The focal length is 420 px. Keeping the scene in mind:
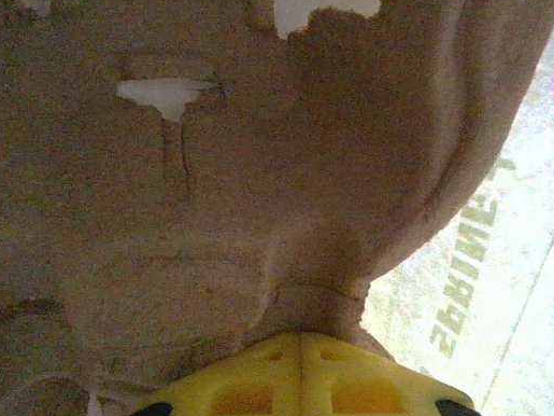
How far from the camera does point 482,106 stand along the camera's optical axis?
0.069 meters

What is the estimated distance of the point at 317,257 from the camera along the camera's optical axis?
8.2cm

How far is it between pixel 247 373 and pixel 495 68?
0.066 meters

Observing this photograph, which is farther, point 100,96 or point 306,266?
point 306,266

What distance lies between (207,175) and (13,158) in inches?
1.10

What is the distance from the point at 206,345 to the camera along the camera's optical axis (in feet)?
0.266

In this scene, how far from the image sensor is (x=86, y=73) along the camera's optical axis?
0.061 meters

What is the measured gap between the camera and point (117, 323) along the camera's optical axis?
2.94 inches

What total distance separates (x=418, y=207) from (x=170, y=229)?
1.73 inches

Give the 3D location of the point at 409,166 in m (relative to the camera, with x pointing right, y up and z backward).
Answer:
(0.023, 0.007, -0.073)

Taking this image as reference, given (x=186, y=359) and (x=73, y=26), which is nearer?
(x=73, y=26)

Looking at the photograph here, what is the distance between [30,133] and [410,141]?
59 millimetres

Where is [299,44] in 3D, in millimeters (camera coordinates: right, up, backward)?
(4, 26, -66)

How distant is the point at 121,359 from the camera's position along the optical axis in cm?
7.8

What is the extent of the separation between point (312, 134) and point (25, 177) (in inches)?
1.77

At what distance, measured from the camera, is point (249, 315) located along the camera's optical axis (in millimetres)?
79

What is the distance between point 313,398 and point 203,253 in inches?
1.14

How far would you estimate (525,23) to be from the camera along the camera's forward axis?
65 mm

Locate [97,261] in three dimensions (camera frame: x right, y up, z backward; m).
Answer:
(-0.029, -0.009, -0.070)

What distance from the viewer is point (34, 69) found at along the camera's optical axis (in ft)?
0.194
